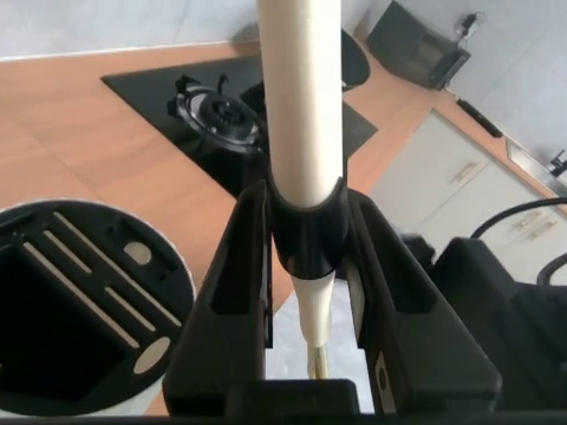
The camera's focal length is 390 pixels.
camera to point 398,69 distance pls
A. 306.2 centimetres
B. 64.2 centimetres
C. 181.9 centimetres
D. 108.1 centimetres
C
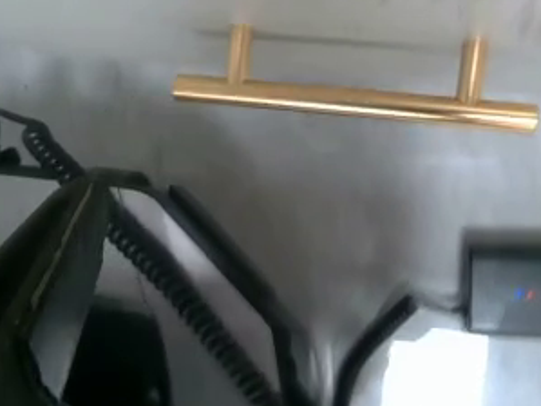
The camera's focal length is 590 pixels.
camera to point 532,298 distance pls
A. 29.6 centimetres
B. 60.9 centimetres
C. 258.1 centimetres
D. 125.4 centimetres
B
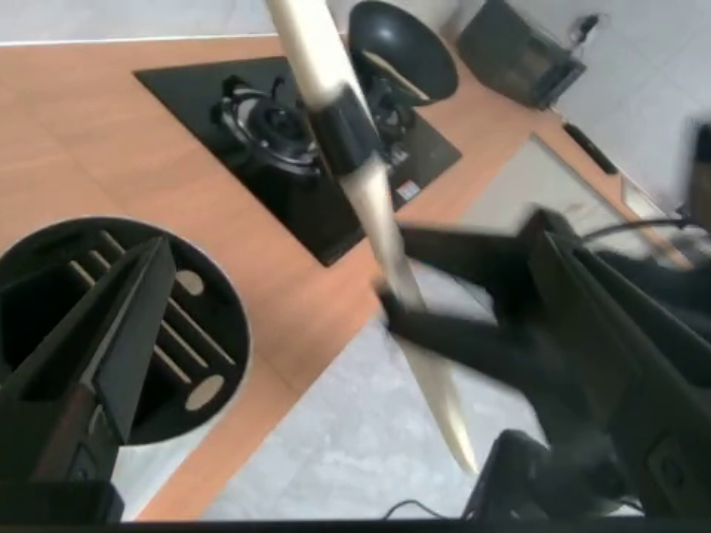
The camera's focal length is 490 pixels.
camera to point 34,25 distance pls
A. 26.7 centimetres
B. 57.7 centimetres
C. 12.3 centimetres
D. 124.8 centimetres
B
